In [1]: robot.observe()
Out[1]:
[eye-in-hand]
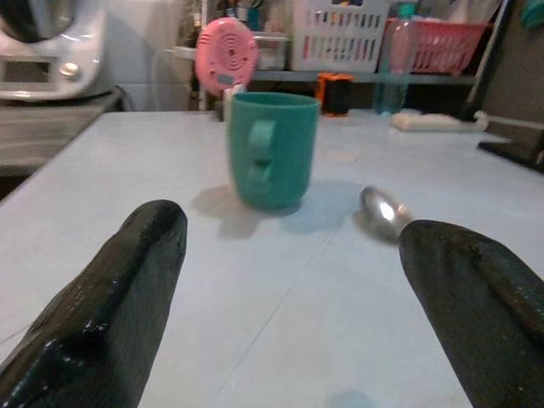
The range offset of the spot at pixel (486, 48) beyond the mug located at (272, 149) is 60.0 cm.
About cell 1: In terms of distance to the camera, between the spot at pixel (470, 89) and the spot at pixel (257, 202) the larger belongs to the spot at pixel (470, 89).
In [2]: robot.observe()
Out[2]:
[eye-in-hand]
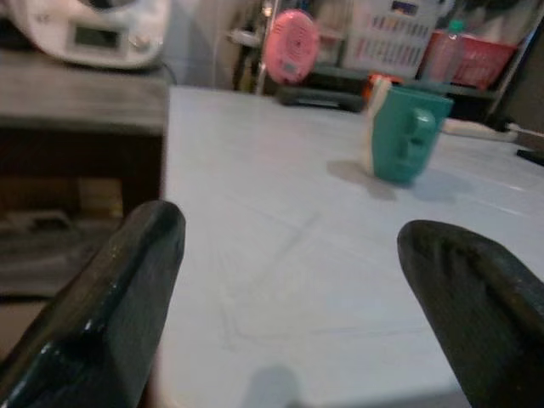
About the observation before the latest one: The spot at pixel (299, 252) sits 25.3 cm from the camera.
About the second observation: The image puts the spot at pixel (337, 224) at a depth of 26.8 cm.
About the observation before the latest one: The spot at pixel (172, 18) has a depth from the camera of 99.8 cm.
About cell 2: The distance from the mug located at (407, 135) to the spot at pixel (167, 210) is 29.1 cm.
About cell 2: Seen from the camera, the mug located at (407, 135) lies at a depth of 32.6 cm.
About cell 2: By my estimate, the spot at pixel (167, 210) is 8.9 cm from the camera.
